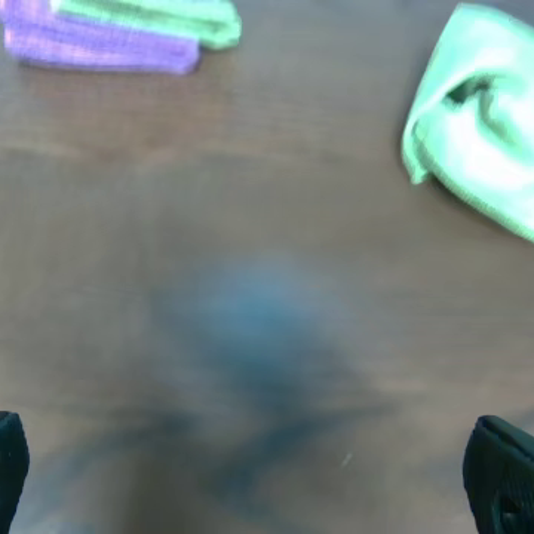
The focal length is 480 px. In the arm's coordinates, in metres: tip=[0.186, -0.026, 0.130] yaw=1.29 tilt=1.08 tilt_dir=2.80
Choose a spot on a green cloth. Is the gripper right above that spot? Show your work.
Green cloth: at (519, 135)
Going straight down, the gripper lands at: (199, 532)
Error right in the image ≈ 0.197 m
Error up in the image ≈ 0.232 m
Image right, in the arm's axes = (cos(yaw), sin(yaw)) = (cos(1.29), sin(1.29)) = (0.277, 0.961)
Image up, in the arm's axes = (-sin(yaw), cos(yaw)) = (-0.961, 0.277)
Move = error right × image right + error up × image up = 0.197 × (0.277, 0.961) + 0.232 × (-0.961, 0.277) = (-0.168, 0.254) m
Goal = tip + move = (0.186, -0.026) + (-0.168, 0.254) = (0.018, 0.228) m
Distance to move = √((-0.168)² + 0.254²) = 0.305 m
Lined up (within 0.02 m)? 0.305 ≥ 0.02, so no
